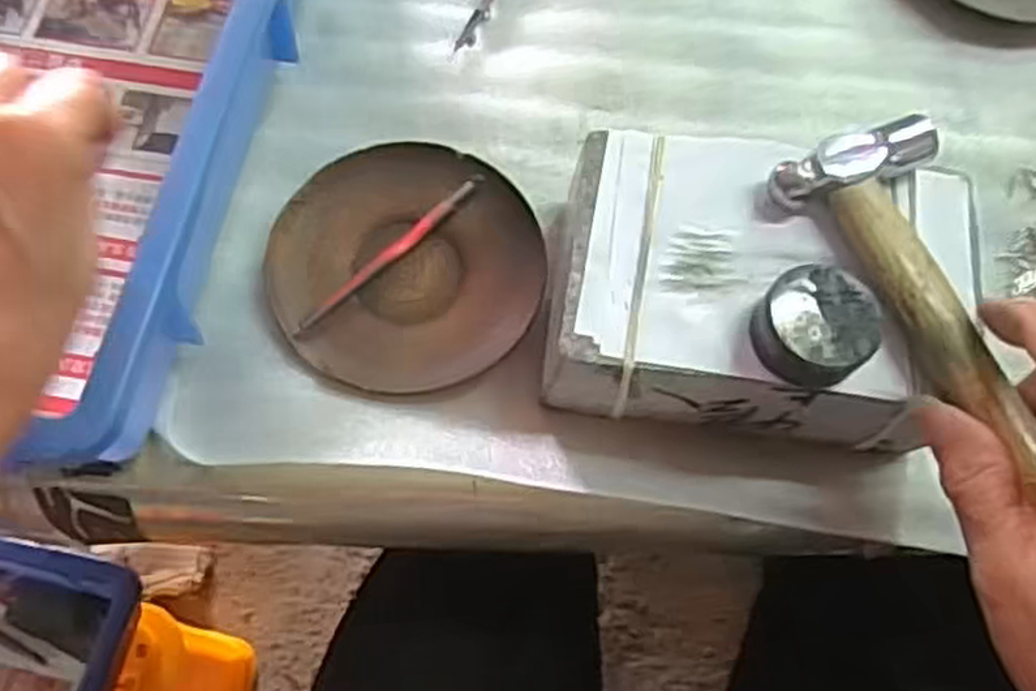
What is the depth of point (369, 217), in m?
0.380
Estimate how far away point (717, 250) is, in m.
0.321
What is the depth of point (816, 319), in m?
0.296
